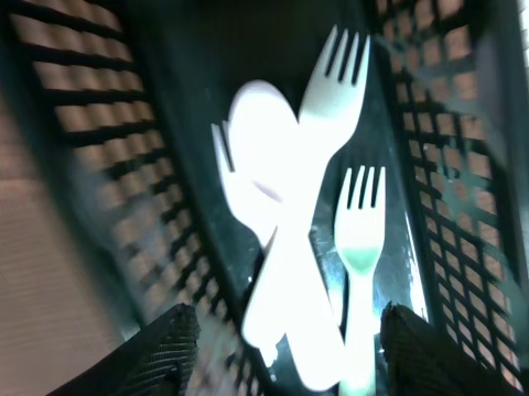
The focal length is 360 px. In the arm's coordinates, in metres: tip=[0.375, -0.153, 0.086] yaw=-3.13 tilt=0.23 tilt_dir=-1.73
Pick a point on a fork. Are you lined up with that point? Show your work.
Fork: pixel (360, 227)
Spot straight below the gripper: (277, 229)
Offset right in the image ≈ 0.041 m
Offset up in the image ≈ 0.001 m
Image right, in the arm's axes = (cos(yaw), sin(yaw)) = (cos(-3.13), sin(-3.13)) = (-1.000, -0.012)
Image up, in the arm's axes = (-sin(yaw), cos(yaw)) = (0.012, -1.000)
Move = offset right · image right + offset up · image up = 0.041 · (-1.000, -0.012) + 0.001 · (0.012, -1.000) = (-0.041, -0.001) m
Target = tip + move = (0.375, -0.153) + (-0.041, -0.001) = (0.334, -0.154) m
Length of the move = √((-0.041)² + (-0.001)²) = 0.041 m
Lined up (within 0.02 m)? 0.041 ≥ 0.02, so no
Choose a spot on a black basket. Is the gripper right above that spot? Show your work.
Black basket: pixel (120, 72)
Spot straight below the gripper: (277, 229)
Offset right in the image ≈ -0.061 m
Offset up in the image ≈ 0.070 m
Image right, in the arm's axes = (cos(yaw), sin(yaw)) = (cos(-3.13), sin(-3.13)) = (-1.000, -0.012)
Image up, in the arm's axes = (-sin(yaw), cos(yaw)) = (0.012, -1.000)
Move = offset right · image right + offset up · image up = -0.061 · (-1.000, -0.012) + 0.070 · (0.012, -1.000) = (0.062, -0.069) m
Target = tip + move = (0.375, -0.153) + (0.062, -0.069) = (0.437, -0.222) m
Length of the move = √(0.062² + (-0.069)²) = 0.093 m
Lined up (within 0.02 m)? 0.093 ≥ 0.02, so no
